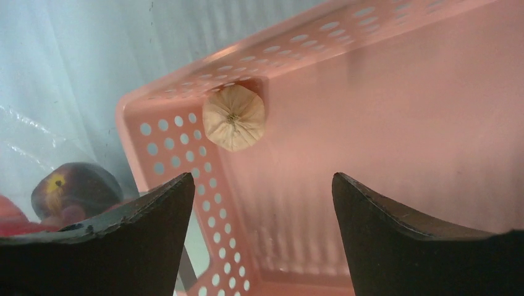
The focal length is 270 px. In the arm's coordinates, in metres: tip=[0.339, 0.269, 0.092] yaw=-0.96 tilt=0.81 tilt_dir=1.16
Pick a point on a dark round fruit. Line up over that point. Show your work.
Dark round fruit: pixel (74, 189)
Where the gripper would land: (306, 153)
Offset right in the picture ≈ -0.214 m
Offset up in the picture ≈ -0.046 m
Picture right, in the arm's axes = (cos(yaw), sin(yaw)) = (cos(-0.96), sin(-0.96)) = (0.574, -0.819)
Picture up, in the arm's axes = (-sin(yaw), cos(yaw)) = (0.819, 0.574)
Move = offset right · picture right + offset up · picture up = -0.214 · (0.574, -0.819) + (-0.046) · (0.819, 0.574) = (-0.161, 0.149) m
Target = tip + move = (0.339, 0.269) + (-0.161, 0.149) = (0.178, 0.418) m
Length of the move = √((-0.161)² + 0.149²) = 0.219 m
Lined up to begin with (within 0.02 m)? 0.219 ≥ 0.02, so no
